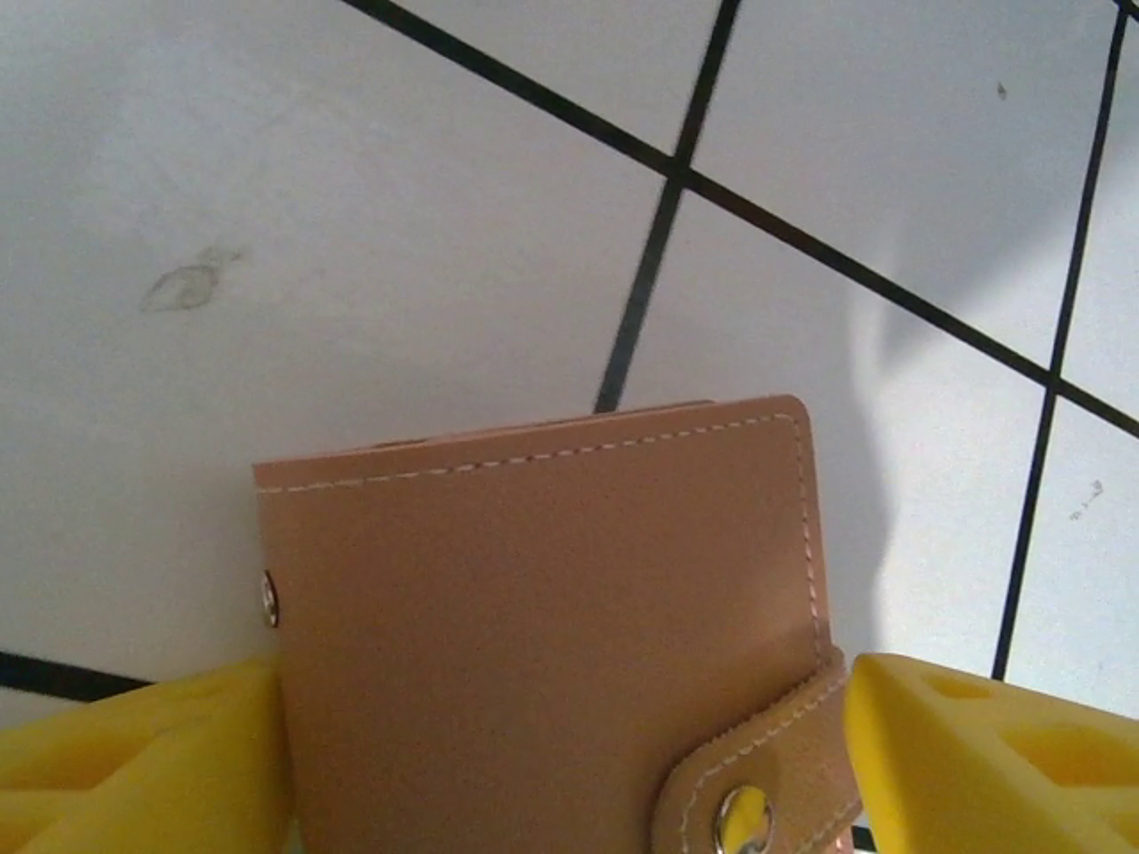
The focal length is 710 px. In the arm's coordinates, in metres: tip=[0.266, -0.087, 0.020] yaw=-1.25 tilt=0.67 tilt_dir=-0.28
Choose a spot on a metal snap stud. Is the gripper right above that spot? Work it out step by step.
Metal snap stud: at (744, 819)
Where the gripper would land: (576, 687)
Offset right in the picture ≈ 0.016 m
Offset up in the picture ≈ -0.014 m
Picture right, in the arm's axes = (cos(yaw), sin(yaw)) = (cos(-1.25), sin(-1.25)) = (0.315, -0.949)
Picture up, in the arm's axes = (-sin(yaw), cos(yaw)) = (0.949, 0.315)
Move = offset right · picture right + offset up · picture up = 0.016 · (0.315, -0.949) + (-0.014) · (0.949, 0.315) = (-0.008, -0.020) m
Goal = tip + move = (0.266, -0.087) + (-0.008, -0.020) = (0.258, -0.107) m
Length of the move = √((-0.008)² + (-0.020)²) = 0.022 m
Lined up (within 0.02 m)? 0.022 ≥ 0.02, so no
